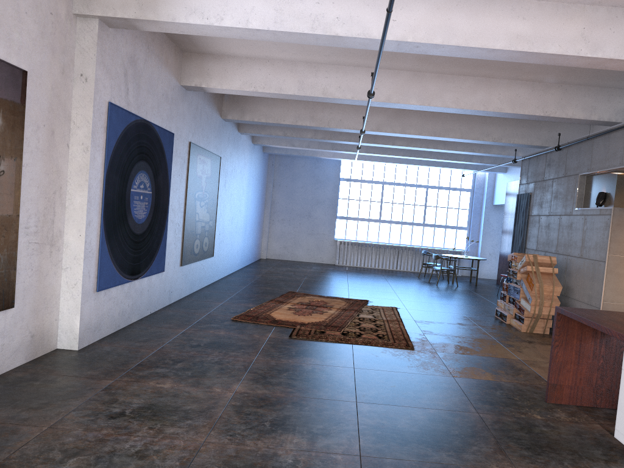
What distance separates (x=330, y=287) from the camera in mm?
12595

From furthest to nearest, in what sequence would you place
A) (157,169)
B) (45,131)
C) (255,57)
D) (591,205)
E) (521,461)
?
(591,205), (255,57), (157,169), (45,131), (521,461)

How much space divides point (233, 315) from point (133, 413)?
415 cm

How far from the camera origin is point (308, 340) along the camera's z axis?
23.2 feet

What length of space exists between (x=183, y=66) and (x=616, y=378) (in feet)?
23.6

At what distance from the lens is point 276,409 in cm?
454

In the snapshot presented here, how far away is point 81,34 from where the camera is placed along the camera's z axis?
5563 millimetres

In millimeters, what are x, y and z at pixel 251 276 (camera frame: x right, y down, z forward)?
(-2050, 764, 13234)

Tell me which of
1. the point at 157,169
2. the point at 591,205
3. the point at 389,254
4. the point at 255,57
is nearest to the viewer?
the point at 157,169

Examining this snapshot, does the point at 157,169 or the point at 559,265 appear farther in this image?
the point at 559,265

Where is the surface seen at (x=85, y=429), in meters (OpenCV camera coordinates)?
(-1.77, 1.30, 3.83)

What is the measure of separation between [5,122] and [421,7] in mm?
3973

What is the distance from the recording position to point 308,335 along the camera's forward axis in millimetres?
7317

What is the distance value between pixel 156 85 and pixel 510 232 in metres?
11.5

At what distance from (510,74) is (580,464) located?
229 inches

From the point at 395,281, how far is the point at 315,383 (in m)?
9.95

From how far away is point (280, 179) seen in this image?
61.0ft

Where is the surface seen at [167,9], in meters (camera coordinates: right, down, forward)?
(-1.69, -2.38, 5.44)

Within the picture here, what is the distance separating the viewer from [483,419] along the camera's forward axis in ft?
15.5

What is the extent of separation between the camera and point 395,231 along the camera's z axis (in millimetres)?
18719

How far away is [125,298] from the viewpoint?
6925mm

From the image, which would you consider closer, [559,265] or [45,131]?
[45,131]

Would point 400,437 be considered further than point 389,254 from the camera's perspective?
No
